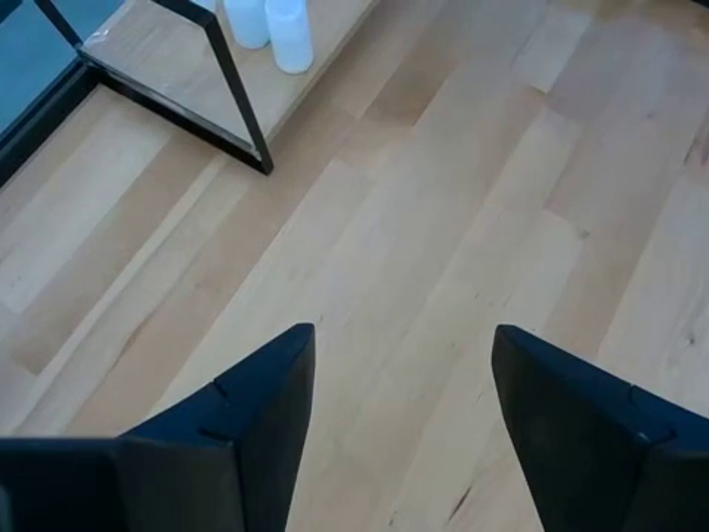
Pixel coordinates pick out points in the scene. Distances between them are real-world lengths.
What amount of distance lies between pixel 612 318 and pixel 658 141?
0.19 meters

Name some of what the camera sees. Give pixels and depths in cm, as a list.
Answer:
- shelf [166,61]: 42.5 cm

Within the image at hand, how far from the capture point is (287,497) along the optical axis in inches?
3.43

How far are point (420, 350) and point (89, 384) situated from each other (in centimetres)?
26.8

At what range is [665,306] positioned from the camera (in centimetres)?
39.9

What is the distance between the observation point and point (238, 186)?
43.7 centimetres

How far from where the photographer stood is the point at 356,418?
0.37 meters

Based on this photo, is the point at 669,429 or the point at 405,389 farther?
the point at 405,389

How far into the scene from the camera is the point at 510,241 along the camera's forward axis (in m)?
0.42

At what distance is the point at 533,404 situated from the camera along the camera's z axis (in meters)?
0.08

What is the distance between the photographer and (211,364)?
38.7cm

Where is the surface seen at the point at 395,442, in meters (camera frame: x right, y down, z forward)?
(0.031, 0.136, 0.367)

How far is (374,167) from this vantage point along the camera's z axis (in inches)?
17.39

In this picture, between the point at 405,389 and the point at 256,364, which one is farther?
the point at 405,389

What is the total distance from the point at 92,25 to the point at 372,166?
292 millimetres

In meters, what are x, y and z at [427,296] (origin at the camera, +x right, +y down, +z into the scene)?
(0.062, 0.026, 0.403)

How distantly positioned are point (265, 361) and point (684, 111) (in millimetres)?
531

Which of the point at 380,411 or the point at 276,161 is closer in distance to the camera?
the point at 380,411
